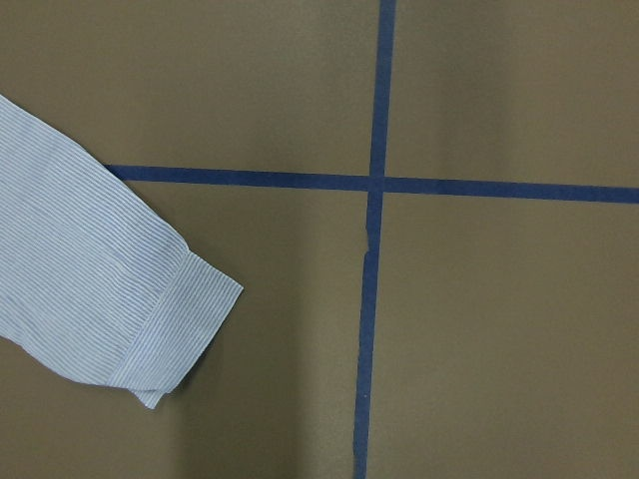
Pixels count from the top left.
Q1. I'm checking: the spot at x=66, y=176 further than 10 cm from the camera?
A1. yes

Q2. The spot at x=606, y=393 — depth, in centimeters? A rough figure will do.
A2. 30

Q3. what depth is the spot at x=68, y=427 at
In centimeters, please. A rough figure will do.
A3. 33

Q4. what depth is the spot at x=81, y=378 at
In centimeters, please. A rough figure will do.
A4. 31

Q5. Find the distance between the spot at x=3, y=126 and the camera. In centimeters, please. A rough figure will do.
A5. 31

